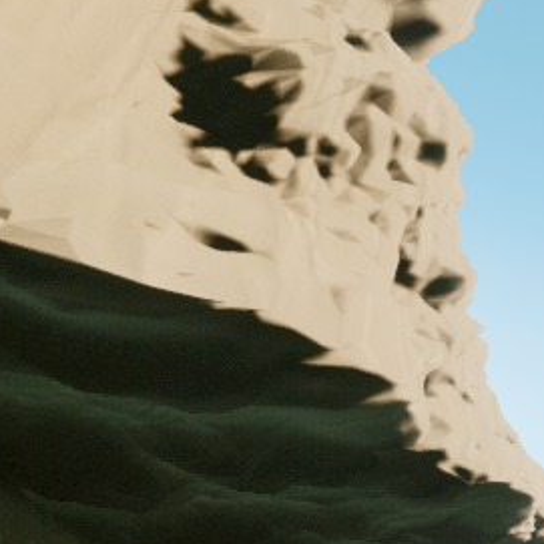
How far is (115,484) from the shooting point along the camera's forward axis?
14581 millimetres

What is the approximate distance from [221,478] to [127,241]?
8463 millimetres

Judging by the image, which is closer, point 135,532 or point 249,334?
point 249,334

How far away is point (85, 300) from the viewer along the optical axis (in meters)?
5.04

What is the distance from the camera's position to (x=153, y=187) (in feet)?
23.1

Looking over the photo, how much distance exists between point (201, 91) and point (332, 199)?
2916 millimetres

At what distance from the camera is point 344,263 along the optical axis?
9.48m

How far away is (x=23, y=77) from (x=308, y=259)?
13.2ft

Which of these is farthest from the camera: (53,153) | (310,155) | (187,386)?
(310,155)

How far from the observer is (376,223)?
11.0 metres

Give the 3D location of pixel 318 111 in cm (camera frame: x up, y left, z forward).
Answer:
(271, -74, 1074)

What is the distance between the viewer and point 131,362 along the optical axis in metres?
6.64

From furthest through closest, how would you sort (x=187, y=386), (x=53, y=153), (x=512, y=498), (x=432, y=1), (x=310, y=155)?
1. (x=432, y=1)
2. (x=512, y=498)
3. (x=310, y=155)
4. (x=187, y=386)
5. (x=53, y=153)

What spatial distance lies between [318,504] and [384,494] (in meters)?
2.09

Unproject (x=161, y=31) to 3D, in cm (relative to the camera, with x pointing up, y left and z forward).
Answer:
(424, 196, 1095)

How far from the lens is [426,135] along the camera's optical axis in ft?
41.1

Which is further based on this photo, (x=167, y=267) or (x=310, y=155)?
(x=310, y=155)

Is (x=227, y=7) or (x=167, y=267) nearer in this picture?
(x=167, y=267)

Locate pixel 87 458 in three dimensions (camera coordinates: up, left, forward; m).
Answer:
(-4.03, 4.06, 13.88)

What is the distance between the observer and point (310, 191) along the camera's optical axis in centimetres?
1067

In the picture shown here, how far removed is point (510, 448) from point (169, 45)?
38.3ft

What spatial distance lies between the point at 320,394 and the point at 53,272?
4430 millimetres

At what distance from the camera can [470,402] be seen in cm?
1376
